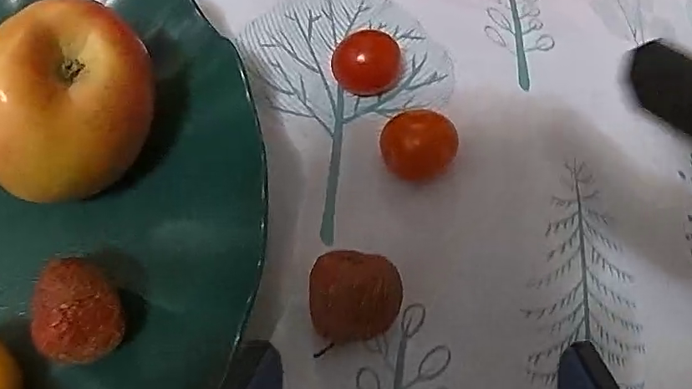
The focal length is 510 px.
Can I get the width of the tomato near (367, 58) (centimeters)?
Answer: 2.8
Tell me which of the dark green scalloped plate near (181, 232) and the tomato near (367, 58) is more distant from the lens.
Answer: tomato
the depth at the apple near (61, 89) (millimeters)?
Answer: 117
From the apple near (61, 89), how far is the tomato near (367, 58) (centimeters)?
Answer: 11.3
